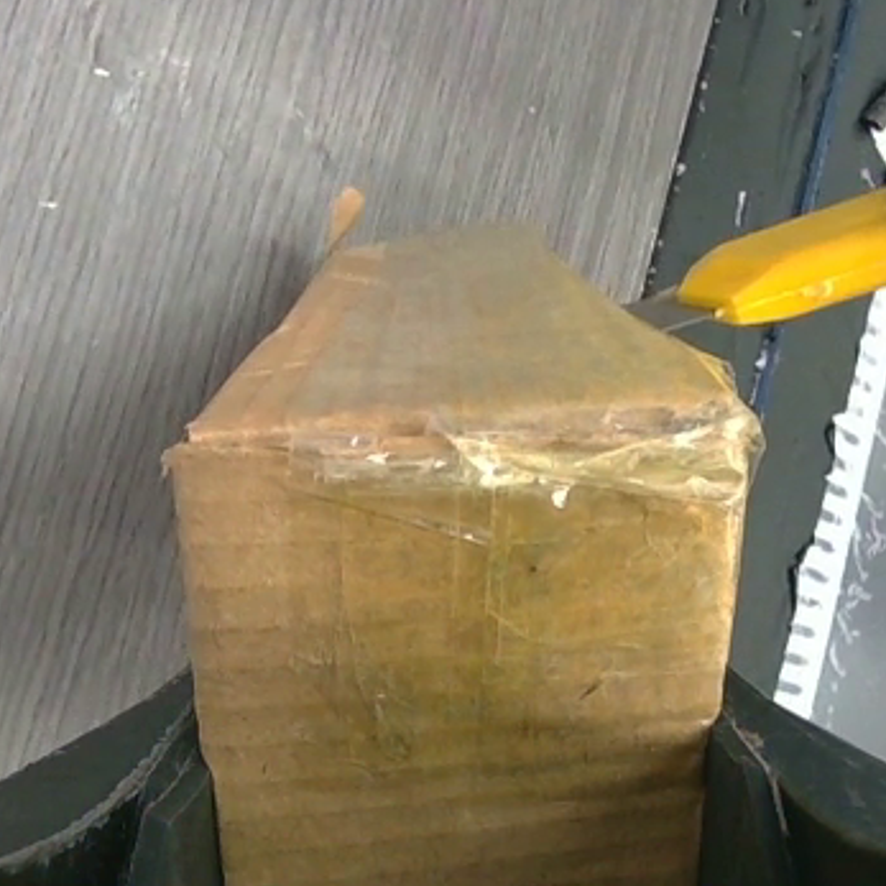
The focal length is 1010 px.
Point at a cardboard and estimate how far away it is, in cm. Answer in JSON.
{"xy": [463, 488], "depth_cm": 8.7}
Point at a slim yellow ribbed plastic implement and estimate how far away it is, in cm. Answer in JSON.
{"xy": [859, 246], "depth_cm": 12.0}
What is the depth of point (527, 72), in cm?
29.9
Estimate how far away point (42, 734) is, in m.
0.237
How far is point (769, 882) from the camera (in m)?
0.076
